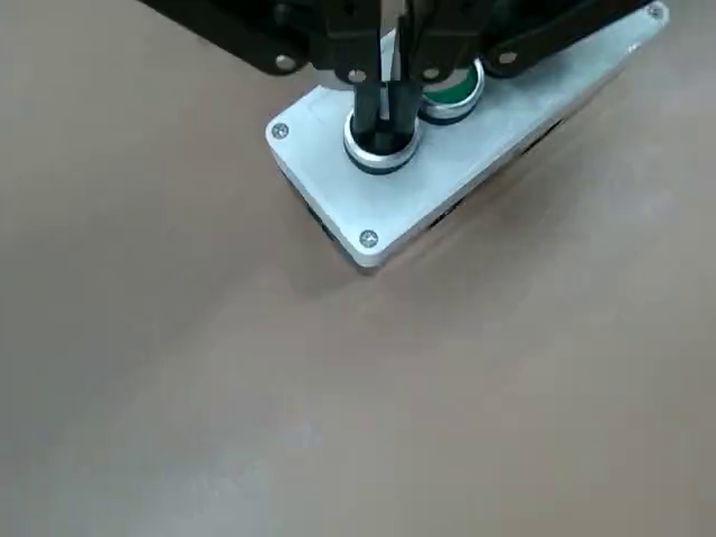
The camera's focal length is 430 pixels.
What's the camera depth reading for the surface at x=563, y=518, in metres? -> 0.216 m
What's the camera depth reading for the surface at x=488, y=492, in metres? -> 0.217 m
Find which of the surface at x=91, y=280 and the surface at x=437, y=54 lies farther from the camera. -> the surface at x=91, y=280
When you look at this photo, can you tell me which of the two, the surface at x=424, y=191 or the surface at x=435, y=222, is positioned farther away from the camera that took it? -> the surface at x=435, y=222
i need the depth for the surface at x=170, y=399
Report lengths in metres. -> 0.223 m
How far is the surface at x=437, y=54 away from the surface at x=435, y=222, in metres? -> 0.139 m
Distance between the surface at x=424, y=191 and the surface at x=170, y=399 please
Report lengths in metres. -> 0.167 m
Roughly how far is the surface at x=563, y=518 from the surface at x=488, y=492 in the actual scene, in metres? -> 0.039 m
